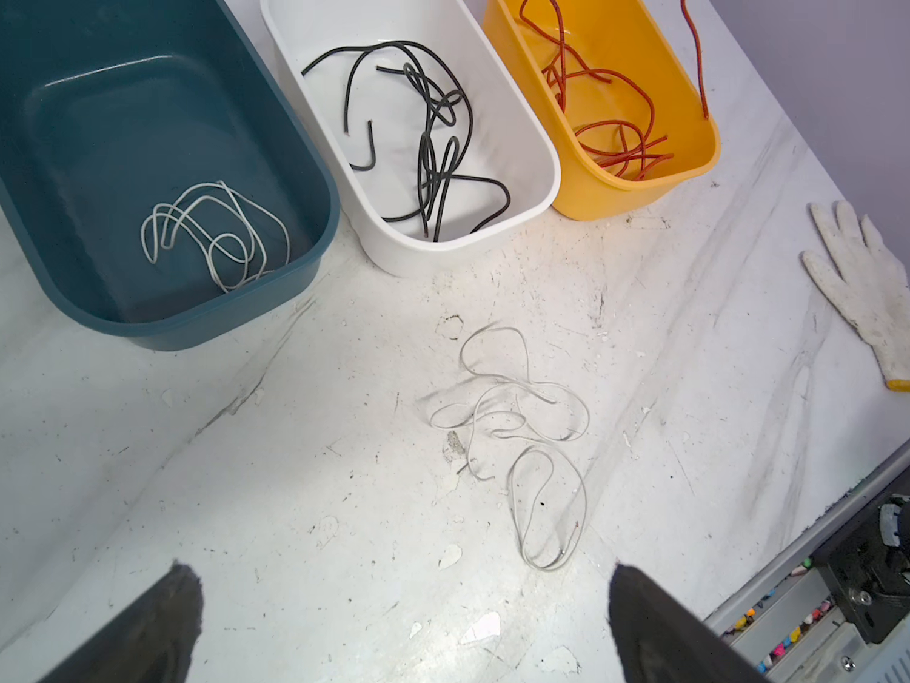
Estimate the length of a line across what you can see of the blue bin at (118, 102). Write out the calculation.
True size ~ 16.6 cm
Opposite edges: (1, 204), (269, 75)
Size in pixels = sqrt((269 - 1)**2 + (204 - 75)**2) = 297 px
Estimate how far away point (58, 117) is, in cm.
29.2
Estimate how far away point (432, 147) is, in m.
0.343
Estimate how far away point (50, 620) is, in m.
0.219
